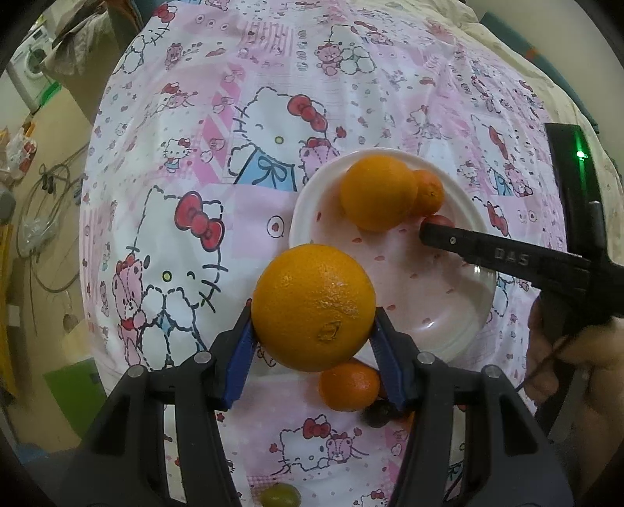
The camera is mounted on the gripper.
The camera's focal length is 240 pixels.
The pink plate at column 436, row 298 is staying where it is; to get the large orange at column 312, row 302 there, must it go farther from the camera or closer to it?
farther
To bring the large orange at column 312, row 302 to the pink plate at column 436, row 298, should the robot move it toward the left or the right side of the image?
right
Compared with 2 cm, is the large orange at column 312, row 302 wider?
yes
